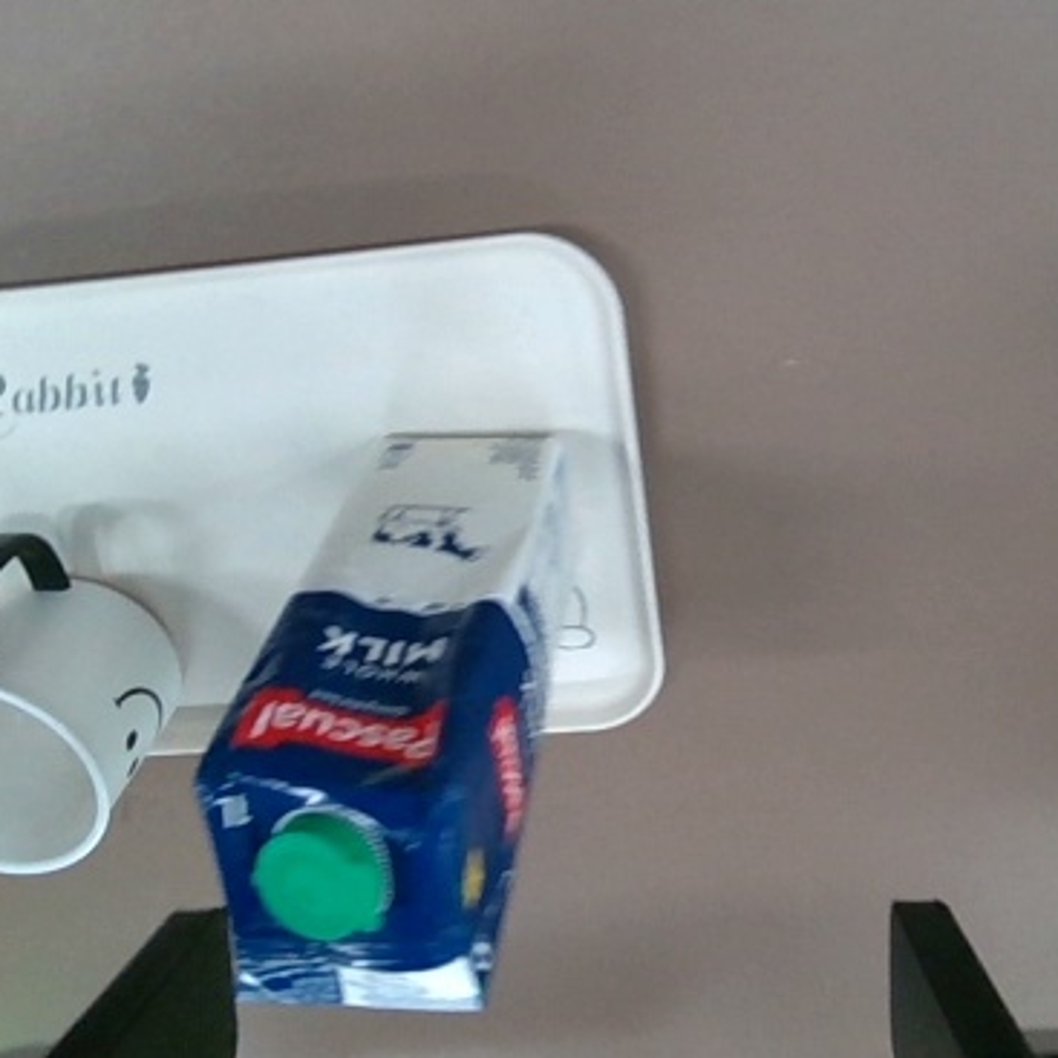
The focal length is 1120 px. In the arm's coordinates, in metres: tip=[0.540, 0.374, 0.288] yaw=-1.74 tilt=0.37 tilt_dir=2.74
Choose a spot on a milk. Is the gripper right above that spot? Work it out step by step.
Milk: pixel (387, 753)
Where the gripper would land: (664, 321)
Offset right in the picture ≈ -0.063 m
Offset up in the picture ≈ -0.064 m
Picture right, in the arm's axes = (cos(yaw), sin(yaw)) = (cos(-1.74), sin(-1.74)) = (-0.168, -0.986)
Picture up, in the arm's axes = (-sin(yaw), cos(yaw)) = (0.986, -0.168)
Move = offset right × picture right + offset up × picture up = -0.063 × (-0.168, -0.986) + (-0.064) × (0.986, -0.168) = (-0.053, 0.073) m
New position = tip + move = (0.540, 0.374) + (-0.053, 0.073) = (0.487, 0.447) m
Distance to move = √((-0.053)² + 0.073²) = 0.090 m
Lined up (within 0.02 m)? 0.090 ≥ 0.02, so no
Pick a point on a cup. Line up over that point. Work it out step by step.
Cup: pixel (10, 753)
Where the gripper would land: (664, 321)
Offset right in the picture ≈ -0.278 m
Offset up in the picture ≈ -0.180 m
Picture right, in the arm's axes = (cos(yaw), sin(yaw)) = (cos(-1.74), sin(-1.74)) = (-0.168, -0.986)
Picture up, in the arm's axes = (-sin(yaw), cos(yaw)) = (0.986, -0.168)
Move = offset right × picture right + offset up × picture up = -0.278 × (-0.168, -0.986) + (-0.180) × (0.986, -0.168) = (-0.131, 0.304) m
New position = tip + move = (0.540, 0.374) + (-0.131, 0.304) = (0.409, 0.678) m
Distance to move = √((-0.131)² + 0.304²) = 0.331 m
Lined up before the move (within 0.02 m)? 0.331 ≥ 0.02, so no
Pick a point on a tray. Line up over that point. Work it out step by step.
Tray: pixel (283, 364)
Where the gripper would land: (664, 321)
Offset right in the picture ≈ -0.149 m
Offset up in the picture ≈ -0.018 m
Picture right, in the arm's axes = (cos(yaw), sin(yaw)) = (cos(-1.74), sin(-1.74)) = (-0.168, -0.986)
Picture up, in the arm's axes = (-sin(yaw), cos(yaw)) = (0.986, -0.168)
Move = offset right × picture right + offset up × picture up = -0.149 × (-0.168, -0.986) + (-0.018) × (0.986, -0.168) = (0.007, 0.150) m
New position = tip + move = (0.540, 0.374) + (0.007, 0.150) = (0.547, 0.524) m
Distance to move = √(0.007² + 0.150²) = 0.150 m
Lined up before the move (within 0.02 m)? 0.150 ≥ 0.02, so no
